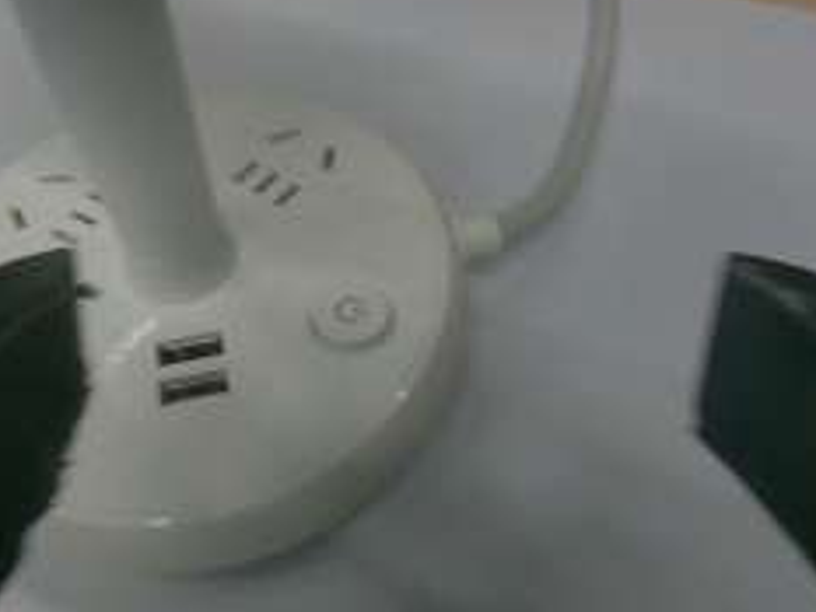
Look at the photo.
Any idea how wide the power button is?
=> approx. 15 mm
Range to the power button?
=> approx. 153 mm
